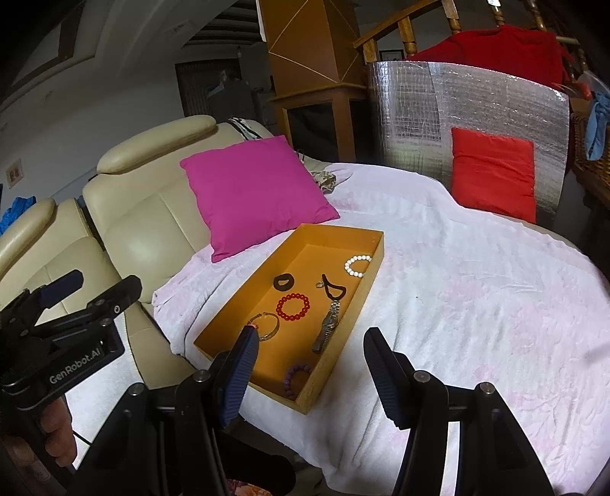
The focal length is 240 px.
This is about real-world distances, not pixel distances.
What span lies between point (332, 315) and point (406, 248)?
0.260 metres

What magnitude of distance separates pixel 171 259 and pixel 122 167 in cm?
40.3

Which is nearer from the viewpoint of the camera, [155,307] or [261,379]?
[261,379]

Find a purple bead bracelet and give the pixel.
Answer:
(295,376)

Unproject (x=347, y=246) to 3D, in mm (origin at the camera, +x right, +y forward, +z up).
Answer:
(87, 525, 49)

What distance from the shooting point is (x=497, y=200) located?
0.656 m

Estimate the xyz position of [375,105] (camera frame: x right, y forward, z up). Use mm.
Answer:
(335, 937, 821)

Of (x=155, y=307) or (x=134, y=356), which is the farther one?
(x=155, y=307)

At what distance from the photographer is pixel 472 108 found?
66.1 centimetres

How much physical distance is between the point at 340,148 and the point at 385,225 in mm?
589

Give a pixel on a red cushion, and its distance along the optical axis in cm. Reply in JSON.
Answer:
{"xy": [494, 175], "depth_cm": 65.9}

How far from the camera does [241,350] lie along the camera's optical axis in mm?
96

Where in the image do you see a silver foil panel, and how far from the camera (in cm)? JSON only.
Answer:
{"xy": [476, 103], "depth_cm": 63.5}

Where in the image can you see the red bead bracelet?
(292, 305)

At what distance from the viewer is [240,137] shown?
36.11 inches

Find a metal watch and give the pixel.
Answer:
[326,330]

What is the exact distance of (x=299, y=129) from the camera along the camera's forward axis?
1069 millimetres

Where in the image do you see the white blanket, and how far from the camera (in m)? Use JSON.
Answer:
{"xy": [476, 286], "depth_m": 0.373}

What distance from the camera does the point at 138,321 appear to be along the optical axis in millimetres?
511

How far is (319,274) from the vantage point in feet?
1.585

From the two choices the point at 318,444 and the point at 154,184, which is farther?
the point at 154,184

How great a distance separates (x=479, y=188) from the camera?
697 millimetres

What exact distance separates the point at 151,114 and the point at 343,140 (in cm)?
390.1
